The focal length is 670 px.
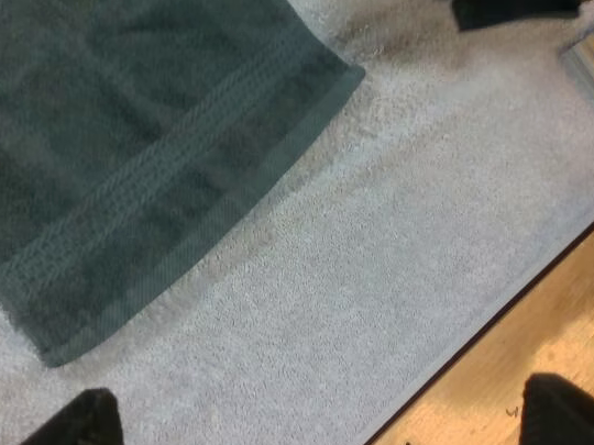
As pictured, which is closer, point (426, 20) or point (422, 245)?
point (422, 245)

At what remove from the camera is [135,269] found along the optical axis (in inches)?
14.64

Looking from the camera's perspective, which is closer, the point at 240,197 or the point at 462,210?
the point at 240,197

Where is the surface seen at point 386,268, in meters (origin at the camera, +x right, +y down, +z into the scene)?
(0.058, 0.030, 0.436)

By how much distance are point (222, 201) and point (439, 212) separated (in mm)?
156

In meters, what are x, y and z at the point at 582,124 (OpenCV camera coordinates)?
(0.228, -0.078, 0.543)

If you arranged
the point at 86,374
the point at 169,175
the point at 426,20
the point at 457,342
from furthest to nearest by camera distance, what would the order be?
1. the point at 426,20
2. the point at 457,342
3. the point at 169,175
4. the point at 86,374

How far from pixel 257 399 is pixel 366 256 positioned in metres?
0.12

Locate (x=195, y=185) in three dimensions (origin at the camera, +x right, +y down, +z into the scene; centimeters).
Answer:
(-6.0, -2.2, 39.8)

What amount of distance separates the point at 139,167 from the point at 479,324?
24.6 cm

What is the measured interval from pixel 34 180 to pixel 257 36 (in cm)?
17.2

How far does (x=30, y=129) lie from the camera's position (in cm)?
37.0

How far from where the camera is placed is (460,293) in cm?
45.5

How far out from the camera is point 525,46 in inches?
21.17

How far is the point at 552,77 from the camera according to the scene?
542 mm

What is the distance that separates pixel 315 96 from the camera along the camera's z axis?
44.7 centimetres

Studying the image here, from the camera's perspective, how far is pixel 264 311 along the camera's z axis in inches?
15.55

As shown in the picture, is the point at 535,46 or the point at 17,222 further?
the point at 535,46

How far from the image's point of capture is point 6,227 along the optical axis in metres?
0.35

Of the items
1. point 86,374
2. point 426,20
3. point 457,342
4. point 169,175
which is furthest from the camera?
point 426,20

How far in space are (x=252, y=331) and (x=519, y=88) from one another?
0.29 meters

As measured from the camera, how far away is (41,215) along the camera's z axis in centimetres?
36.0

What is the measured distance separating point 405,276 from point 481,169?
4.25 inches
